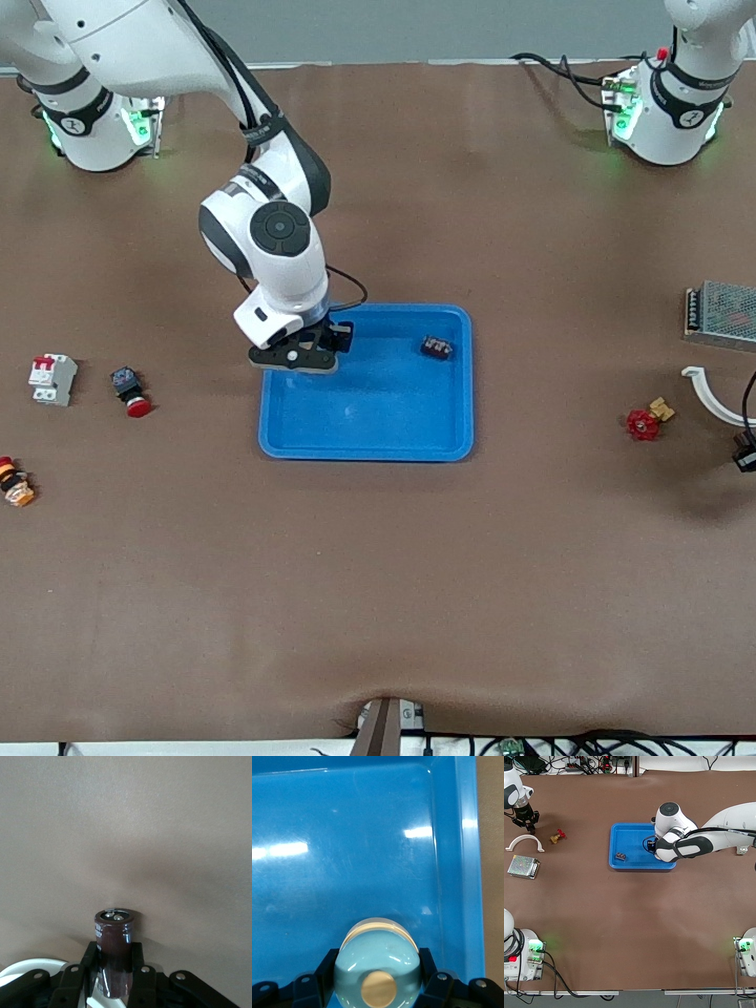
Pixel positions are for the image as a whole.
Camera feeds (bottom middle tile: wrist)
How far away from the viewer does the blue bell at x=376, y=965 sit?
around 118 mm
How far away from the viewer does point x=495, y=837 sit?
around 164 mm
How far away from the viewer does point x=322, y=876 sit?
around 172 mm
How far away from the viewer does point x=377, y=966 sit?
around 118 mm
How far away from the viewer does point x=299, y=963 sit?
around 180 mm
